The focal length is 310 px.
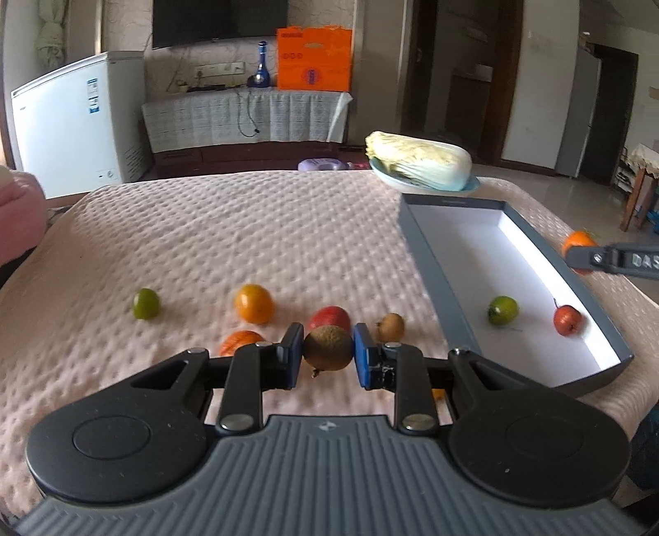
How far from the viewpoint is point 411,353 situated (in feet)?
0.328

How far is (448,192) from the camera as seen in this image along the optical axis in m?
0.457

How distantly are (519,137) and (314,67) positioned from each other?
1999 millimetres

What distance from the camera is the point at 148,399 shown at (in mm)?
61

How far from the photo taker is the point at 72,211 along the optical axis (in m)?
0.400

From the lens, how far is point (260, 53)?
1.600 metres

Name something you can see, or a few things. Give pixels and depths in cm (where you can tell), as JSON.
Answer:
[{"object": "cabbage", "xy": [418, 160], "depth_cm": 49.9}, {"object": "covered TV bench", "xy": [247, 120], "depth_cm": 159.8}, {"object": "red apple", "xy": [330, 318]}, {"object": "small brown fruit", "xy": [390, 326], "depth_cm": 24.2}, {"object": "box", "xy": [428, 264], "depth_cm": 29.6}, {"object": "white freezer", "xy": [78, 120]}]

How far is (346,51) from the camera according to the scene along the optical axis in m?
1.408

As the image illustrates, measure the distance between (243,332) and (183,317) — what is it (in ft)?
0.272

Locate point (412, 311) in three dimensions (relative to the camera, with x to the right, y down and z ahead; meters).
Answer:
(0.080, 0.050, 0.283)

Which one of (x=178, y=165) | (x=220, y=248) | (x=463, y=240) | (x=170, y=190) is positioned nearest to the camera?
(x=220, y=248)

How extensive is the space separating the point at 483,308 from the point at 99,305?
1.308 feet

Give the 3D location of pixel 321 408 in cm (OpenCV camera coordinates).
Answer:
(-0.5, 10.5, 19.9)

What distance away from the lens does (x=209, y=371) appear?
0.090m

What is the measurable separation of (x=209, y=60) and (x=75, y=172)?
1.147 m

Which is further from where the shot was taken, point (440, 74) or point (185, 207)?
point (440, 74)

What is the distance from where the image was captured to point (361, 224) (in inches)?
16.29

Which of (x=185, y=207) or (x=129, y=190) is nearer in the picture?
(x=185, y=207)
